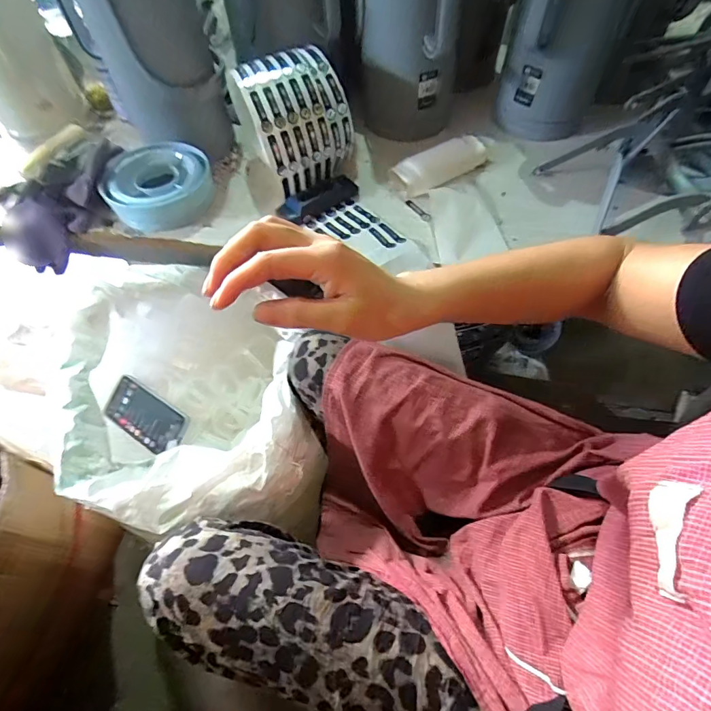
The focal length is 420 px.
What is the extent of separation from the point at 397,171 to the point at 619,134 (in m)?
0.342

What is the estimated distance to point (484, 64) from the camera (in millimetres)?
885

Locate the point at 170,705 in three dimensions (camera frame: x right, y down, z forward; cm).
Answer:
(-31.0, 58.6, 70.8)

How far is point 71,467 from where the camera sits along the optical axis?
490 millimetres

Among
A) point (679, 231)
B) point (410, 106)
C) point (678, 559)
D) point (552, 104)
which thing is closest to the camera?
point (678, 559)

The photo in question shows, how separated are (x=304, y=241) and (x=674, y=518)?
275 mm

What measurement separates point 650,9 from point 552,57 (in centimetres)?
16.0

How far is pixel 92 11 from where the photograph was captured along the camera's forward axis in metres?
0.549

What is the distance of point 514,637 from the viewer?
40.2 cm

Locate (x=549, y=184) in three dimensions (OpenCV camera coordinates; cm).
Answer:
(31.0, -27.3, 67.3)

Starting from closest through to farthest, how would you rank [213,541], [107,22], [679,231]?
[213,541], [107,22], [679,231]

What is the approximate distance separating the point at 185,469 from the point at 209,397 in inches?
5.76

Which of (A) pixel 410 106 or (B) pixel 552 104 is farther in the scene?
(A) pixel 410 106

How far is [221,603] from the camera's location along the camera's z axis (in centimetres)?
39.2

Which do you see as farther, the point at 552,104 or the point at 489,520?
the point at 552,104

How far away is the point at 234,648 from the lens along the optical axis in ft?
1.277

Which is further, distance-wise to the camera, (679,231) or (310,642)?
(679,231)

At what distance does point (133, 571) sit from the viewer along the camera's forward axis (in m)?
0.908

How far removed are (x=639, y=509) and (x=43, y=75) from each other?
1.005m

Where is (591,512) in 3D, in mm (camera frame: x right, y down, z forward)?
(236, 157, 422)

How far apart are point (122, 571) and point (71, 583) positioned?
14.6cm

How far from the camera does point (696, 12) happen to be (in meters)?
0.675

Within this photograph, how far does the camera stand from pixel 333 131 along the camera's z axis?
60.7cm
